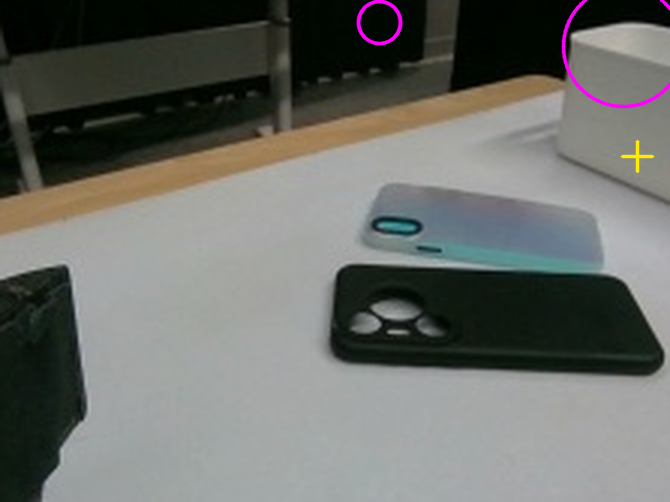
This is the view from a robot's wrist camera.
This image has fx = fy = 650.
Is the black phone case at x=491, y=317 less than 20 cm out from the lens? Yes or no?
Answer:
No.
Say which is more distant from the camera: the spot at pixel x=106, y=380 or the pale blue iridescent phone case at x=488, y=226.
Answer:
The pale blue iridescent phone case at x=488, y=226.
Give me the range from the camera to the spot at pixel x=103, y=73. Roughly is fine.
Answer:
174 cm.
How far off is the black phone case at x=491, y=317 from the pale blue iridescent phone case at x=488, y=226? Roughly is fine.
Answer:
10 cm.
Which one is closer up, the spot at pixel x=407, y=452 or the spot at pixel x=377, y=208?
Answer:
The spot at pixel x=407, y=452.
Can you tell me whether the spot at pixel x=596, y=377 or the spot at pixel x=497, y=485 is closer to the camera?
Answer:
The spot at pixel x=497, y=485.
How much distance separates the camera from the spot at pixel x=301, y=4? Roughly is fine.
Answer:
245 cm.
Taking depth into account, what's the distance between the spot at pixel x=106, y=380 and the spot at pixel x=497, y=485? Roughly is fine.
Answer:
18 cm.
